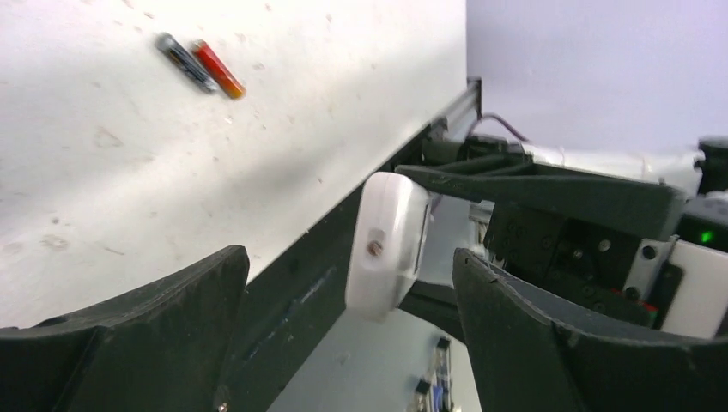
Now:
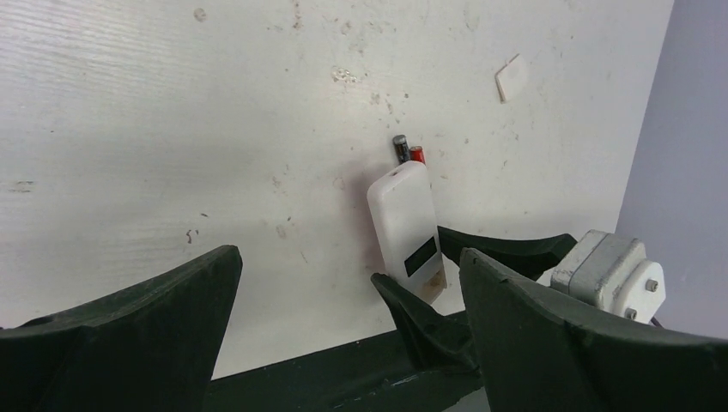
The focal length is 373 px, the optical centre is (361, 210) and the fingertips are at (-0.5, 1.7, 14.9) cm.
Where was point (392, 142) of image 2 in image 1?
[159, 50]
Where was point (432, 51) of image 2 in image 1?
out of view
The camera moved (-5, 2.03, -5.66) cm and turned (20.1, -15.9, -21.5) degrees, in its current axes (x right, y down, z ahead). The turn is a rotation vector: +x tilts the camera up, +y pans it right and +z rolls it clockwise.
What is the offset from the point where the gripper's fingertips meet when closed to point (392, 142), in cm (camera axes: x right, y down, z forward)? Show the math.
Match in image 1: (159, 50)
Lens distortion: small
Corrected for the turn = (159, 50) rotated by (-20.1, 15.9, 21.5) degrees = (326, 161)
Shift in x = 326 − 392 = -66 px
Pixels from centre = 326 − 361 = -35 px
Depth = (focal length × move right − pixels from centre × move ahead) / shift = (373 × (-5) − (-35) × (-5.66)) / (-66) = (-1865 − 198.1) / (-66) = -2063.1 / (-66) = 31.3 cm
Right of the camera = (x − centre x) × depth / focal length = (392 − 361) × 31.3 / 373 = 2.6 cm
Down from the camera = (y − centre y) × depth / focal length = (142 − 210) × 31.3 / 373 = -5.7 cm
From the fingertips = (right, down, depth) − fingertips = (2.6, -5.7, 31.3) − (-0.5, 1.7, 14.9) = (3.1, -7.4, 16.4) cm
Between the fingers? no
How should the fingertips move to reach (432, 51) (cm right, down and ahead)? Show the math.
Match in image 1: out of view, so can't triangulate
Estimated depth ≈ 31.9 cm
Right of the camera = (x − centre x) × depth / focal length = (432 − 361) × 31.9 / 373 = 6.1 cm
Down from the camera = (y − centre y) × depth / focal length = (51 − 210) × 31.9 / 373 = -13.6 cm
From the fingertips = (right, down, depth) − fingertips = (6.1, -13.6, 31.9) − (-0.5, 1.7, 14.9) = (6.6, -15.3, 17.0) cm
Between the fingers? no
